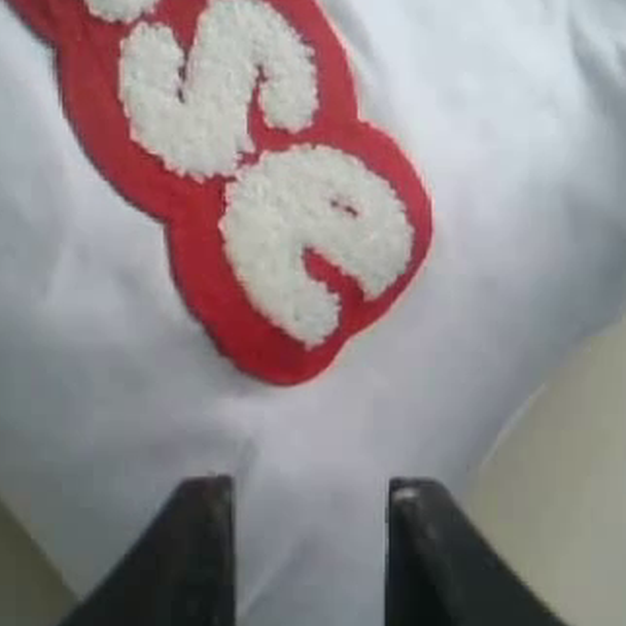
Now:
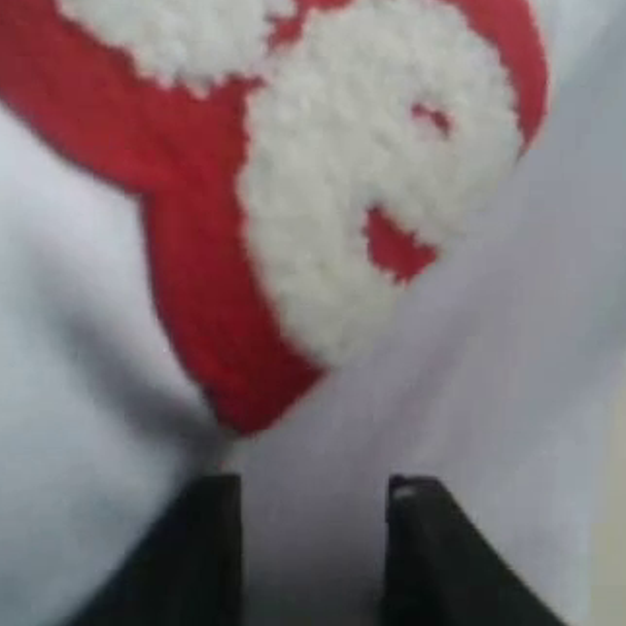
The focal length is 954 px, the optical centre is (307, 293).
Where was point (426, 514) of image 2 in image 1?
on the gripper
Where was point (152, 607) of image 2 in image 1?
on the gripper
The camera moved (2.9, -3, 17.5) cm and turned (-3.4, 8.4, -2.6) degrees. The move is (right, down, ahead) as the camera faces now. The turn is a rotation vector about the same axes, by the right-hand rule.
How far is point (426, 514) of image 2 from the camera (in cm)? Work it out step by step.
Match in image 1: it moves with the camera, so can't triangulate
Estimated depth ≈ 10.3 cm
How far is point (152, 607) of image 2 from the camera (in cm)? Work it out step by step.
Match in image 1: it moves with the camera, so can't triangulate
Estimated depth ≈ 8.5 cm
